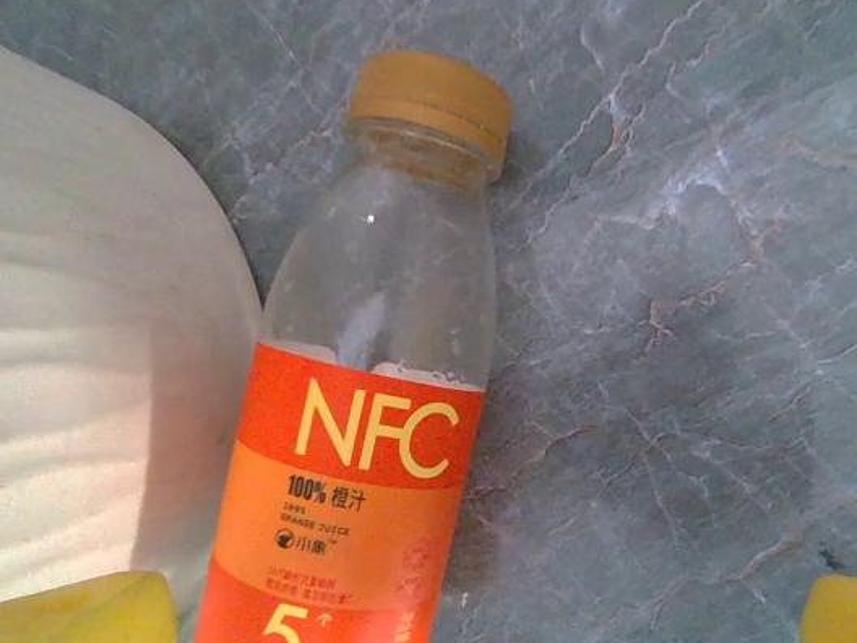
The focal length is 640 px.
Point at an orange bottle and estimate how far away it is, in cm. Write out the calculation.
Location: (362, 406)
Edge pixels: (251, 376), (476, 427)
Span in the image = sqrt((476 - 251)^2 + (427 - 376)^2) = 231 px
Physical span ≈ 5.3 cm
Depth = focal length * physical span / span in the image = 640 * 5.3 / 231 = 14.7 cm
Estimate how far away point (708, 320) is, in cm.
16.8
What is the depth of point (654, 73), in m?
0.167
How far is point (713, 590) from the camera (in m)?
0.171
